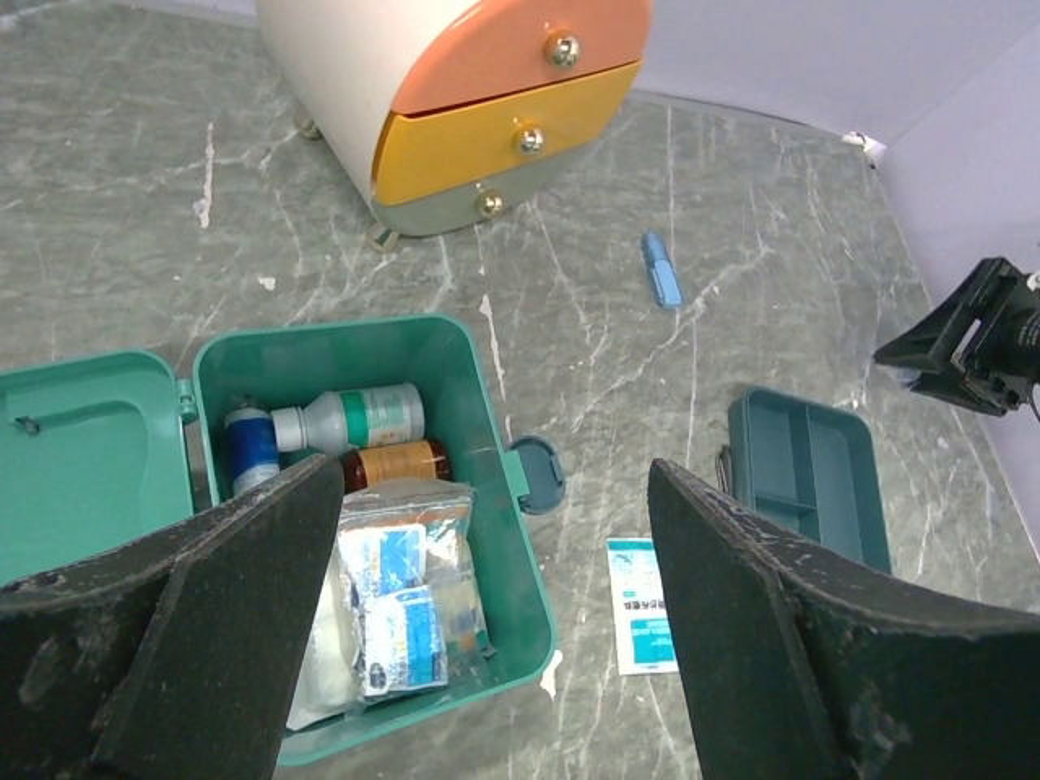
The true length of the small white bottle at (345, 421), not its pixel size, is 3.8in.
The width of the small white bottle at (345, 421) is 1.5in.
